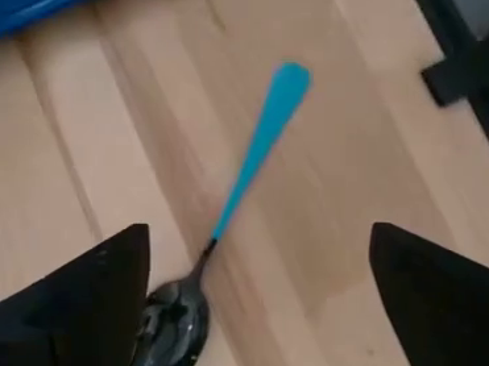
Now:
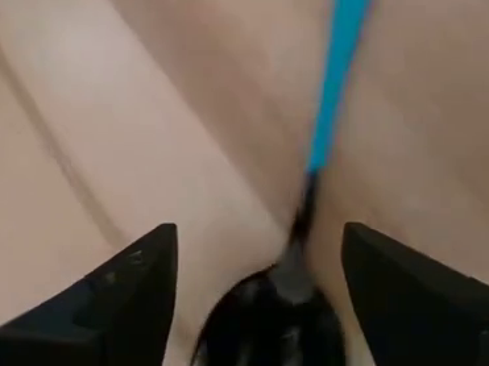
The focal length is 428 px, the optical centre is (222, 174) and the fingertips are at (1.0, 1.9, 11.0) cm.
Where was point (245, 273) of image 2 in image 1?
[170, 278]
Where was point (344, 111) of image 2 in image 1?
[237, 211]
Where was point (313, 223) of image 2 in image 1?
[207, 263]
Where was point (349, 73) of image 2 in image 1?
[245, 191]
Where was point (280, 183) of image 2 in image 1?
[197, 238]
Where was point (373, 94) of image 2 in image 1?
[255, 204]
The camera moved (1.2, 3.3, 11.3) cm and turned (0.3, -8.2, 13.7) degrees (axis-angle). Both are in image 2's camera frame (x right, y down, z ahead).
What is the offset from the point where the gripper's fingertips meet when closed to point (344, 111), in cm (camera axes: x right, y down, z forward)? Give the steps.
In image 1: (237, 211)
Lens distortion: small
With the camera's turn undone = (237, 211) rotated by (-0.3, 8.2, -13.7) degrees = (307, 202)
Disparity in y = 202 − 111 = 91 px
Pixels from centre = 202 − 174 = 28 px
Depth = (focal length × move down − pixels from centre × move ahead) ÷ disparity = (428 × 3.3 − 28 × 11.3) ÷ 91 = (1412.4 − 316.4) ÷ 91 = 1096 ÷ 91 = 12.0 cm
Right of the camera = (x − centre x) × depth ÷ focal length = (344 − 222) × 12.0 ÷ 428 = 3.4 cm
Down from the camera = (y − centre y) × depth ÷ focal length = (111 − 174) × 12.0 ÷ 428 = -1.8 cm
From the fingertips = (right, down, depth) − fingertips = (3.4, -1.8, 12.0) − (1.0, 1.9, 11.0) = (2.4, -3.7, 1.0) cm
Would closing now pinch that exact spot? no
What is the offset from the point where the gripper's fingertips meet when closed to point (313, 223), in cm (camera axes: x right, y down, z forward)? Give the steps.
In image 1: (207, 263)
Lens distortion: small
With the camera's turn undone = (207, 263) rotated by (-0.3, 8.2, -13.7) degrees = (290, 260)
Disparity in y = 260 − 223 = 37 px
Pixels from centre = 260 − 174 = 86 px
Depth = (focal length × move down − pixels from centre × move ahead) ÷ disparity = (428 × 3.3 − 86 × 11.3) ÷ 37 = (1412.4 − 971.8) ÷ 37 = 440.6 ÷ 37 = 11.9 cm
Right of the camera = (x − centre x) × depth ÷ focal length = (313 − 222) × 11.9 ÷ 428 = 2.5 cm
Down from the camera = (y − centre y) × depth ÷ focal length = (223 − 174) × 11.9 ÷ 428 = 1.4 cm
From the fingertips = (right, down, depth) − fingertips = (2.5, 1.4, 11.9) − (1.0, 1.9, 11.0) = (1.5, -0.5, 0.9) cm
Would closing now pinch that exact spot? maybe
